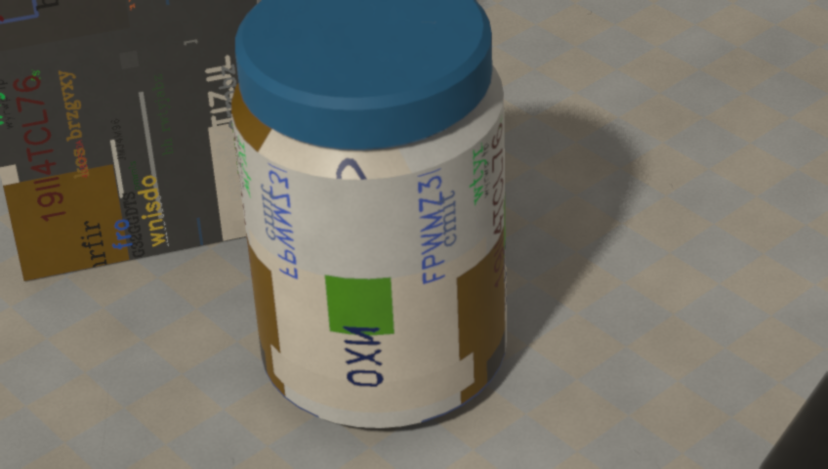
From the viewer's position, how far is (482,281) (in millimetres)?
487

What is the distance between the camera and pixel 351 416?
1.635ft

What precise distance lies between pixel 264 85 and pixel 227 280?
0.399 feet

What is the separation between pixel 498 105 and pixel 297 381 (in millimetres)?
92

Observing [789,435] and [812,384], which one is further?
[812,384]

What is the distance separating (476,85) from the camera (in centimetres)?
45.4

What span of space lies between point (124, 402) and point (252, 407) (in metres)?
0.035

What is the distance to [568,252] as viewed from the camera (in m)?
0.561

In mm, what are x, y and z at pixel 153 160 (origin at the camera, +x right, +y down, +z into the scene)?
(-74, -21, 546)

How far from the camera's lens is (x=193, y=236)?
1.859ft

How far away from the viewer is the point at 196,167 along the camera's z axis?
55.2 cm

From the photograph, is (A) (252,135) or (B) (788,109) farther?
(B) (788,109)

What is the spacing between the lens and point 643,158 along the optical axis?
0.595 meters

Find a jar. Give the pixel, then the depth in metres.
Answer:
(373, 203), 0.453 metres

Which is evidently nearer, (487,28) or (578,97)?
(487,28)

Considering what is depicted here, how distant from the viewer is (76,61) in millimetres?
520

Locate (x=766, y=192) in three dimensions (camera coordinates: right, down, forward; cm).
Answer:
(10.7, -1.3, 57.9)

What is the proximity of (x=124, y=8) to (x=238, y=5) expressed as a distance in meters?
0.031
